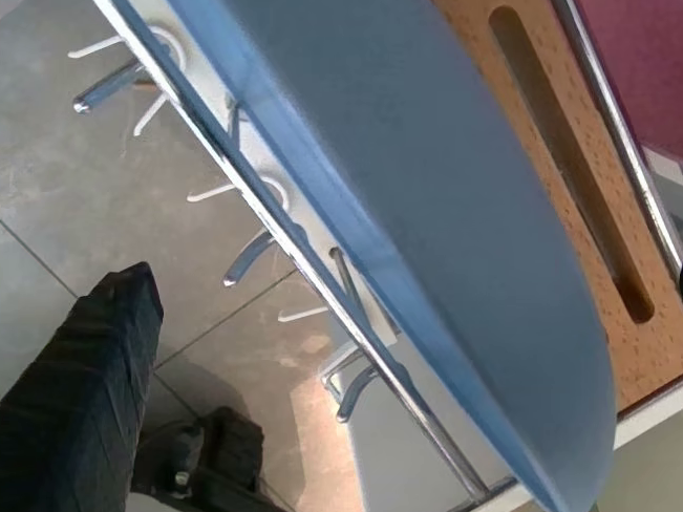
Of the two, the wooden slotted strip located at (560, 132) and pixel (216, 434), which one is farther back?
(A) the wooden slotted strip located at (560, 132)
(B) pixel (216, 434)
=> (B)
i need the depth for pixel (632, 270)
(A) 4.1 inches
(B) 8.5 inches
=> (B)
What's the depth to pixel (664, 500)?
(A) 15.9 inches
(B) 10.2 inches
=> (B)
Is pixel (200, 476) in front of pixel (383, 474), as seen from the camera?
(A) No
(B) Yes
=> (A)
Would pixel (234, 300) be more than 20 inches from the camera in this shot?
(A) Yes
(B) No
=> (A)
